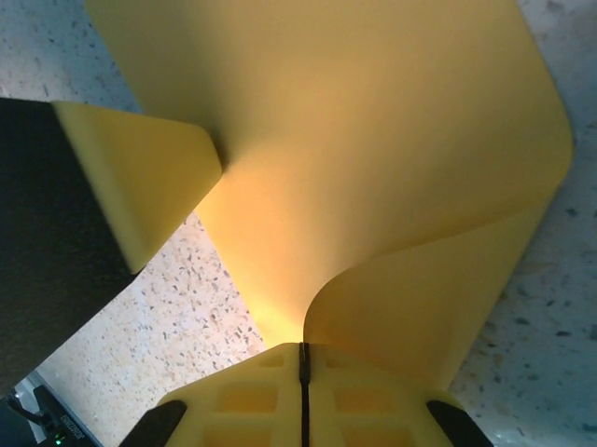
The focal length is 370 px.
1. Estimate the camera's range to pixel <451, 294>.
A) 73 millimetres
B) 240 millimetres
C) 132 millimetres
A
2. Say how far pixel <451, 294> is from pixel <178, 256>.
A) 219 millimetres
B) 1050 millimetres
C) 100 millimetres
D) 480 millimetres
C
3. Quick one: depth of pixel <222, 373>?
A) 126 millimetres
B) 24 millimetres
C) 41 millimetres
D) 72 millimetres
D
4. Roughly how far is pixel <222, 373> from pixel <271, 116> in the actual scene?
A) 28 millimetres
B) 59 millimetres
B
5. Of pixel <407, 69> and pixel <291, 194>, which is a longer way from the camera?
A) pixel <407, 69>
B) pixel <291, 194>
B
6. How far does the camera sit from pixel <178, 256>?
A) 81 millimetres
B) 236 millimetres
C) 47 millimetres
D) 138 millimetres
D
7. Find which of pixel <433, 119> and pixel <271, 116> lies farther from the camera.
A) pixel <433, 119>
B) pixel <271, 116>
B
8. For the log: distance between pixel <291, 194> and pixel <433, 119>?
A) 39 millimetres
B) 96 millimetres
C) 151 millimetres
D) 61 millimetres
A
